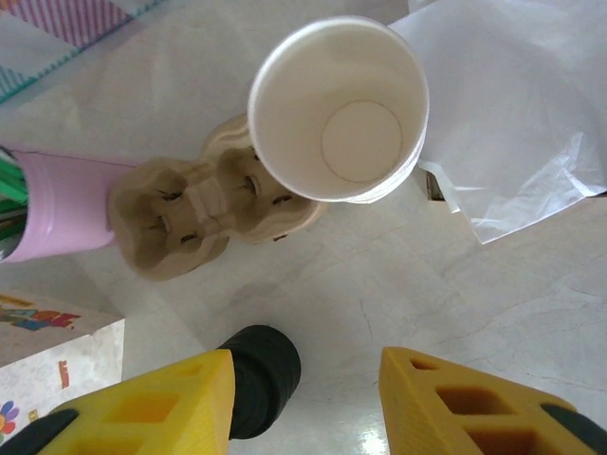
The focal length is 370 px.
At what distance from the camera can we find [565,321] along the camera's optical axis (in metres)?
0.326

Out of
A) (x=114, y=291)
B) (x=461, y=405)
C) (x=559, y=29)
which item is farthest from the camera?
(x=114, y=291)

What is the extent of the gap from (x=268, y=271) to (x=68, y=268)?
28.7cm

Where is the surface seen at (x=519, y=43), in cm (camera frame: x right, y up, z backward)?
(17.3, 14.6, -29.0)

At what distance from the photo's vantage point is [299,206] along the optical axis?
0.325 m

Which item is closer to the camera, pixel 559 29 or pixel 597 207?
pixel 559 29

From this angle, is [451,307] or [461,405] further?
[451,307]

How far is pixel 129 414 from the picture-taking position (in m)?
0.070

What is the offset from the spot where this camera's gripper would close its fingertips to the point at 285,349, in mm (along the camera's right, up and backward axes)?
(-15, -89, -289)

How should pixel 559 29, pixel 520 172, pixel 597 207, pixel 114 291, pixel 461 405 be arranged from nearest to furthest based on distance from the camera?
1. pixel 461 405
2. pixel 520 172
3. pixel 559 29
4. pixel 597 207
5. pixel 114 291

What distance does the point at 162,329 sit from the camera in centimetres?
45.4

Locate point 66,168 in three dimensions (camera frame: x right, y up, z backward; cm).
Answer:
(-21.2, 5.5, -33.7)

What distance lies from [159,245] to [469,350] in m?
0.326

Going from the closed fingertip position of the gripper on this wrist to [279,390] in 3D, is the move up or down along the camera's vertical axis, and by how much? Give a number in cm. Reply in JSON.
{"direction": "down", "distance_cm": 11.4}

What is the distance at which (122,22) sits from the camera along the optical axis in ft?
1.494

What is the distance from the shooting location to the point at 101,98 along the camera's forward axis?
1.510 ft

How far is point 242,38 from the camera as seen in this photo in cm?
39.9

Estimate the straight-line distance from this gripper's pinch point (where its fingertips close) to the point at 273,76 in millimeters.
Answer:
154

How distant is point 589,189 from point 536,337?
0.146 m

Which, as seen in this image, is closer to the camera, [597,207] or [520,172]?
[520,172]

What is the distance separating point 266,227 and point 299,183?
131mm

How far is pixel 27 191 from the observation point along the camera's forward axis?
298 millimetres

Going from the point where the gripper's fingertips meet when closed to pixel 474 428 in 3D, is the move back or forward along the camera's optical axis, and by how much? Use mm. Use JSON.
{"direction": "back", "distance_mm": 34}

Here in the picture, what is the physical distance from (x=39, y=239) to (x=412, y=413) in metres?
0.354

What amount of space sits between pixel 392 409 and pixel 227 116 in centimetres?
37.9

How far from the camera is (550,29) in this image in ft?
0.939

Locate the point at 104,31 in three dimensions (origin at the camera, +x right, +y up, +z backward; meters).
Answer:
(-0.244, 0.247, -0.463)
